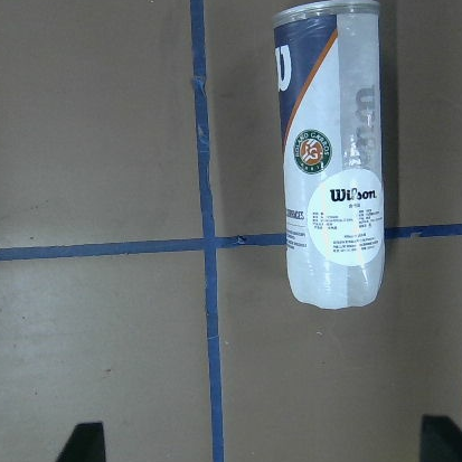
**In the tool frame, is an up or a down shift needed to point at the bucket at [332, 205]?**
up

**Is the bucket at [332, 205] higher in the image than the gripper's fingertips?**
yes

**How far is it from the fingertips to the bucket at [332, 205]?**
~23.1 cm

